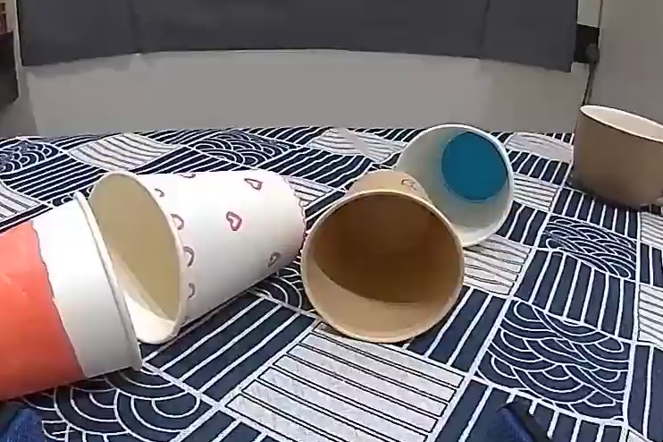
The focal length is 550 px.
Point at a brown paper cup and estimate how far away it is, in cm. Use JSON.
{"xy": [380, 258], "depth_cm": 26.8}
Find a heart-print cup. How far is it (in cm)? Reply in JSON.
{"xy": [191, 238], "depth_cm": 21.3}
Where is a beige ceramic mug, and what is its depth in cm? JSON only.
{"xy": [628, 157], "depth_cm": 36.6}
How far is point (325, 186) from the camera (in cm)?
40.8
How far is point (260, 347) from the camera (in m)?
0.241
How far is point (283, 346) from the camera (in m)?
0.242
